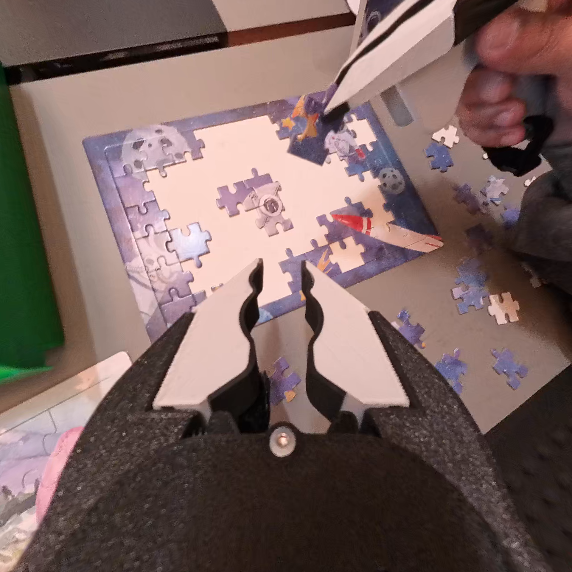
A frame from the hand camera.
Prompt: distance camera the jigsaw puzzle seen at (247, 192)
Response: 236 mm.

Prompt: Check whether the distance from the camera to the spot at (534, 480) is below 100 mm.
Response: Nope.

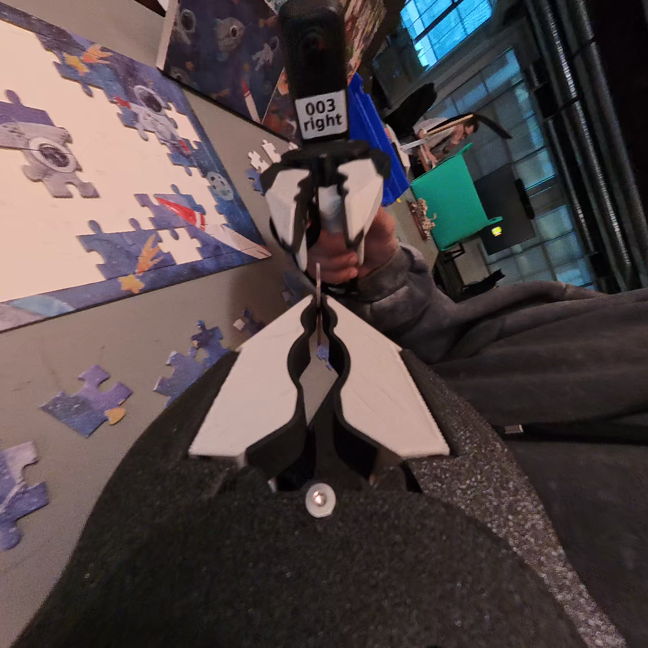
Prompt: distance camera the white puzzle board seen at (70, 196)
Response: 181 mm.

Prompt: Check whether the distance from the camera to the spot at (642, 495) is below 70 mm.
Response: Nope.

